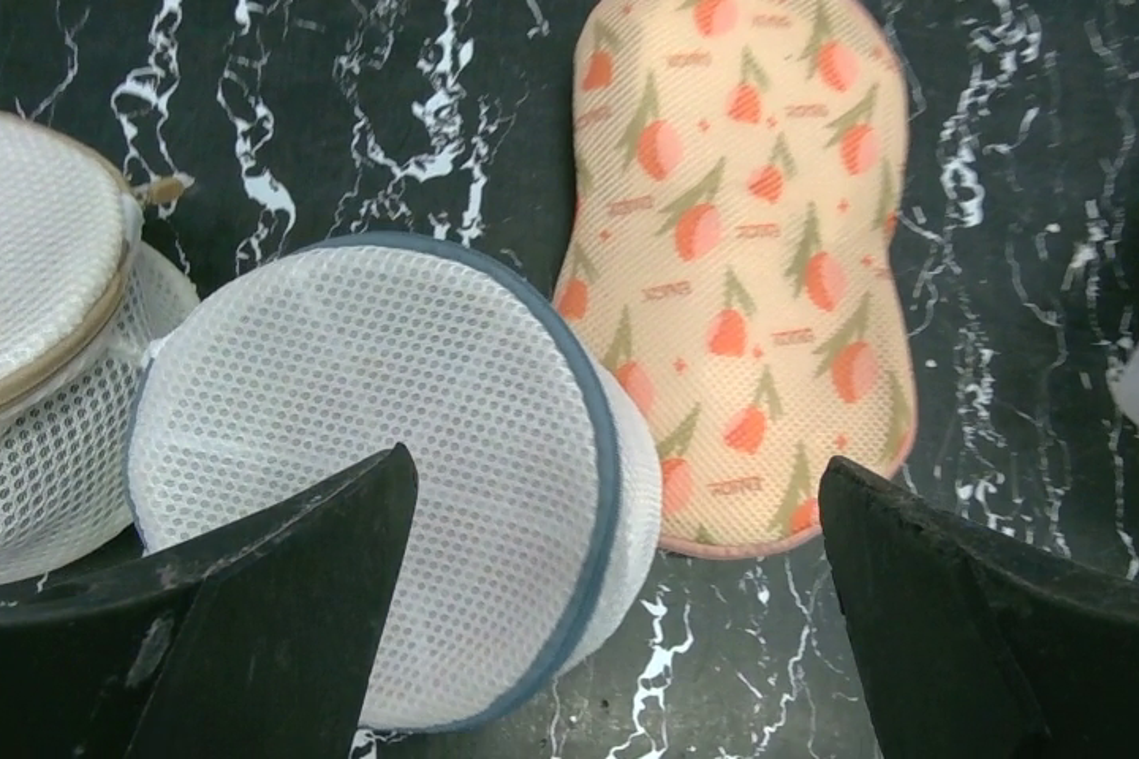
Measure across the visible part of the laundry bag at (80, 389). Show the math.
Actual size ≈ 16.5 cm
Endpoints: (80, 146), (80, 555)
Size in pixels = 555 - 146 = 409 px
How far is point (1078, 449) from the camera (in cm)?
39.4
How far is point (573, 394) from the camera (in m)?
0.201
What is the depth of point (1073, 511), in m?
0.388
